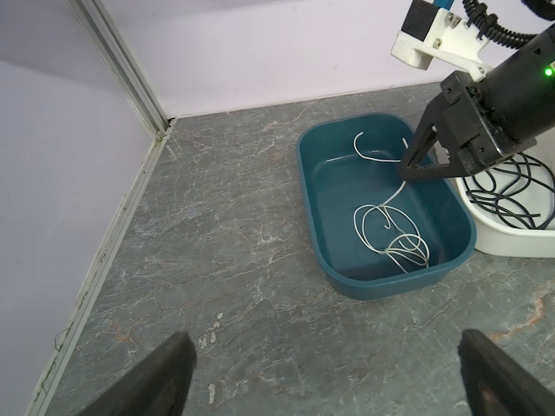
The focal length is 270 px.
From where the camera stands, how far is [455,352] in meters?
0.240

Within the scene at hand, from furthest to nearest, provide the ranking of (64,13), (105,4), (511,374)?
(105,4) → (64,13) → (511,374)

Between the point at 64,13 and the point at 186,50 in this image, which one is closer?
the point at 64,13

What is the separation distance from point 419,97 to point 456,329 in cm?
41.0

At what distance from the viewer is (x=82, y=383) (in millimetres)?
320

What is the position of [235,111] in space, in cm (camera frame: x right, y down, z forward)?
(-8.5, -19.5, 58.8)

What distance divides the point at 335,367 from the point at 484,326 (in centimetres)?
15.4

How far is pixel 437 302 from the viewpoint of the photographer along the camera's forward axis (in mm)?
269

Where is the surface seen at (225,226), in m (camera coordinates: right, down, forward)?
(-0.070, 0.023, 0.402)

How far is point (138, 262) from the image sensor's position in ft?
1.311

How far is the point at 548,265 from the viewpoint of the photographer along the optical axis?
0.257 metres

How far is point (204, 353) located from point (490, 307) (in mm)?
303

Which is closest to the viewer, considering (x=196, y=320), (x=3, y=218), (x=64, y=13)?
(x=196, y=320)

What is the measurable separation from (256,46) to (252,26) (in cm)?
3.4

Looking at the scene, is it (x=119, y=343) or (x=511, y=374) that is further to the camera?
(x=119, y=343)

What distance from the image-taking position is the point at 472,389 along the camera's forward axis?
0.080 metres

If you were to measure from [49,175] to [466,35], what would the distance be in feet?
1.678

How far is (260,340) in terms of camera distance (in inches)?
11.67

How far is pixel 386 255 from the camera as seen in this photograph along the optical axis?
12.16 inches

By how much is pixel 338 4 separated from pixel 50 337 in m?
0.632

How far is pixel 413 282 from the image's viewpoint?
9.29 inches

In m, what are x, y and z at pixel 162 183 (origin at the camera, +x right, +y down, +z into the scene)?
(-0.189, -0.040, 0.490)

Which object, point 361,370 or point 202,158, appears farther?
point 202,158
